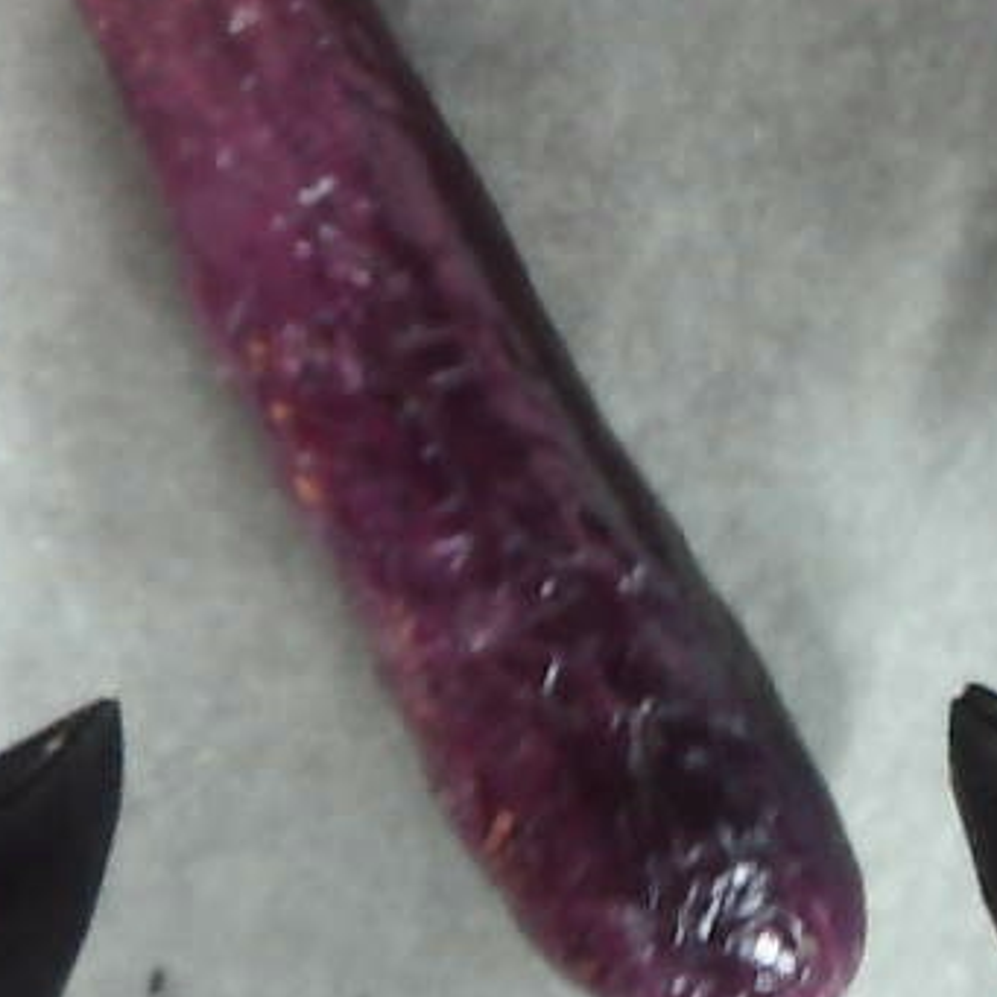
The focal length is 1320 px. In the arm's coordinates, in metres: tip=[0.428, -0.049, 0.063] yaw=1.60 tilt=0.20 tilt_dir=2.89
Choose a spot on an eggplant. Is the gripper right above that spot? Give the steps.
Eggplant: pixel (463, 466)
Going straight down, the gripper lands at: (535, 691)
Gap right in the image ≈ -0.007 m
Gap up in the image ≈ 0.025 m
Image right, in the arm's axes = (cos(yaw), sin(yaw)) = (cos(1.60), sin(1.60)) = (-0.029, 1.000)
Image up, in the arm's axes = (-sin(yaw), cos(yaw)) = (-1.000, -0.029)
Move = gap right · image right + gap up · image up = -0.007 · (-0.029, 1.000) + 0.025 · (-1.000, -0.029) = (-0.025, -0.008) m
Target = tip + move = (0.428, -0.049) + (-0.025, -0.008) = (0.403, -0.057) m
Length of the move = √((-0.025)² + (-0.008)²) = 0.026 m
Lined up (within 0.02 m)? 0.026 ≥ 0.02, so no
